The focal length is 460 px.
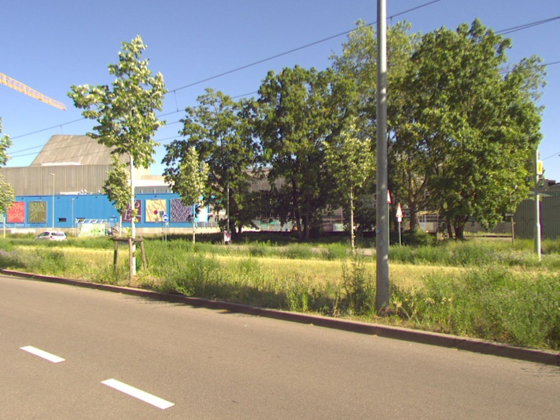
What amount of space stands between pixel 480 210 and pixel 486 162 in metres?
3.31

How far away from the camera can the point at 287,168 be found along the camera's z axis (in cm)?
3976

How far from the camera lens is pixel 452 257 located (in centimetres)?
1533

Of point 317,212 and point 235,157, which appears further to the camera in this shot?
point 317,212

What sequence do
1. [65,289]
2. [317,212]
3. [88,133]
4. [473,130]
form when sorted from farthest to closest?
1. [317,212]
2. [473,130]
3. [88,133]
4. [65,289]

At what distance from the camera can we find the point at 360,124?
47.4 m

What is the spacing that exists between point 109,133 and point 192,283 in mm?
5052

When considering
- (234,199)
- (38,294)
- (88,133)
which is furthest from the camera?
(234,199)

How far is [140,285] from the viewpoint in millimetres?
10020

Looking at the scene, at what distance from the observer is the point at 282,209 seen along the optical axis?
4399cm

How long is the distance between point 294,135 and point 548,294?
34.1 meters

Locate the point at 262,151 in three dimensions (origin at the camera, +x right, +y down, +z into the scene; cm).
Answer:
(-193, -603, 4897)

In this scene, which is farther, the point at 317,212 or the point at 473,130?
the point at 317,212

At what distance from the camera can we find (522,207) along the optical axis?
35.6 metres

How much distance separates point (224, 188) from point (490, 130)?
22659 millimetres

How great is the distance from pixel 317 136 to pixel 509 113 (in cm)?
1495

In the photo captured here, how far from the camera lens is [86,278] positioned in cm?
1143

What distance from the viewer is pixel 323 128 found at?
40.2 metres

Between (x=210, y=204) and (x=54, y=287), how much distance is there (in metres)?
32.6

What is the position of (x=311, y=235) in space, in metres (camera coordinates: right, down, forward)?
(3.01, 2.36, 44.40)

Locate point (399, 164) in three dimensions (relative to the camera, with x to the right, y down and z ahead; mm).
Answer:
(12183, -4526, 47371)

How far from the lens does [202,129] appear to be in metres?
41.9
